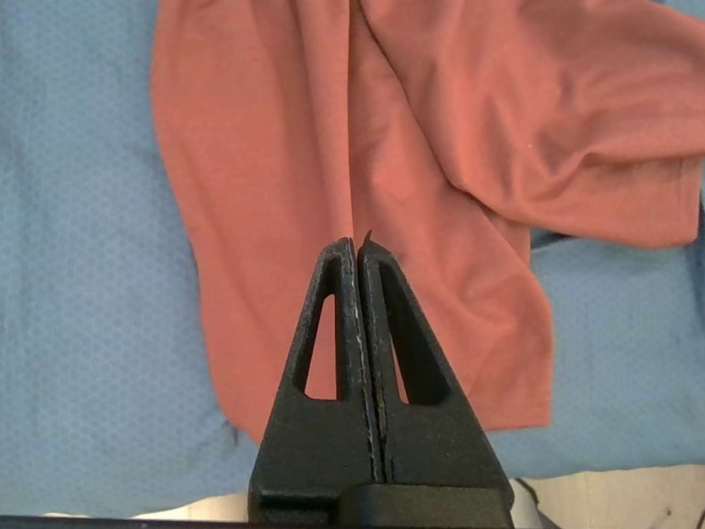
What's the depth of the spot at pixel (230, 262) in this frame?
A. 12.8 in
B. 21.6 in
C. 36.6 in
A
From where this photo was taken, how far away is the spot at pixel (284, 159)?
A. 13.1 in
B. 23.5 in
A
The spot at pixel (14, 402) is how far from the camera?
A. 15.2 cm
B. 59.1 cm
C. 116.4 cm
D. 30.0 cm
D
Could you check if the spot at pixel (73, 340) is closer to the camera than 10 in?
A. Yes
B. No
B
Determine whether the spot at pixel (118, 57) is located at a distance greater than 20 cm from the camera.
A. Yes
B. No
A
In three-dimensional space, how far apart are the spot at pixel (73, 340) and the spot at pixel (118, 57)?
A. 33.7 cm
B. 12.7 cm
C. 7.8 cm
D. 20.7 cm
D
